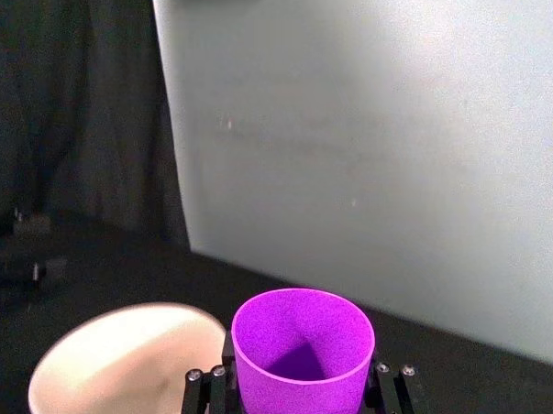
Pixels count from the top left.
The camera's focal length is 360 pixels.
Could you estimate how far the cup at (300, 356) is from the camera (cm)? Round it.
16 cm from the camera.
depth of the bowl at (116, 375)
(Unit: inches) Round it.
Its depth is about 12 in.
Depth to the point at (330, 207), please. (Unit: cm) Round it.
Its depth is about 79 cm.
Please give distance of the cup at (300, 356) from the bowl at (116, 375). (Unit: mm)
Just about 216 mm.
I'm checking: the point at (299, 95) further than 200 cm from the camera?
no
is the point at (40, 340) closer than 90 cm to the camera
yes
